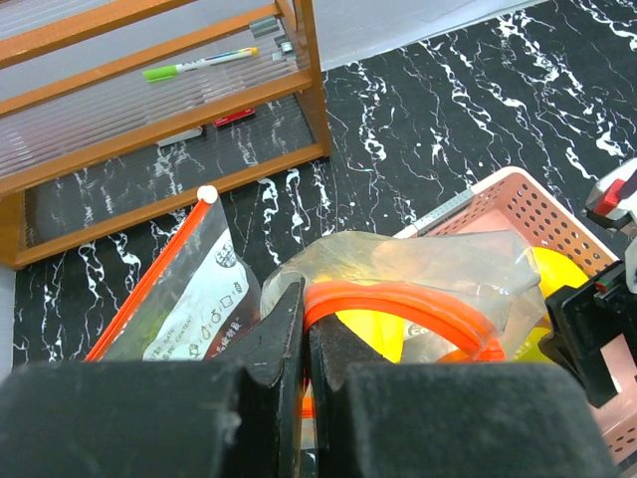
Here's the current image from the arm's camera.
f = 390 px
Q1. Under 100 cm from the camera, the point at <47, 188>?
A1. Yes.

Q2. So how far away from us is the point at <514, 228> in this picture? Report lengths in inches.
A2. 19.5

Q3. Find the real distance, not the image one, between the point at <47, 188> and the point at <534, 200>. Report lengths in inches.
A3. 27.8

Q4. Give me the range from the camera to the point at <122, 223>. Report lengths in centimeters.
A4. 55.7

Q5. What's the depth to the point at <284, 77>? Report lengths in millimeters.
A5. 443

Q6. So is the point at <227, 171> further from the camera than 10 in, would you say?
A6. Yes.

